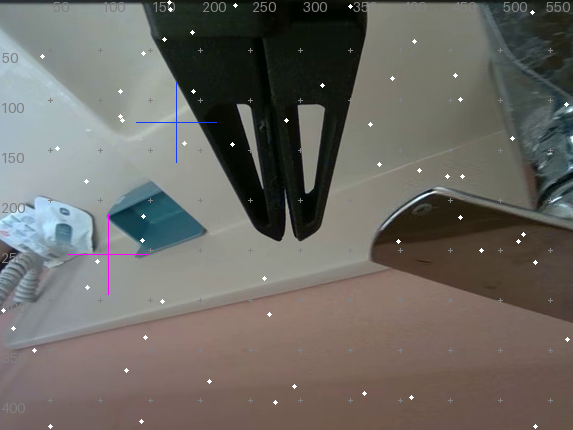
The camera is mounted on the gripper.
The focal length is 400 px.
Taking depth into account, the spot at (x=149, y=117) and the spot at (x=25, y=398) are 347 millimeters apart.
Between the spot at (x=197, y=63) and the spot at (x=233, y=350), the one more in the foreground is the spot at (x=197, y=63).
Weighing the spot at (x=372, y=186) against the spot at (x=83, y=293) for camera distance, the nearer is the spot at (x=372, y=186).
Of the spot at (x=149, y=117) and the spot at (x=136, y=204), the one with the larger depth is the spot at (x=136, y=204).
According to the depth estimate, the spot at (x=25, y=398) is 454 millimeters from the camera.
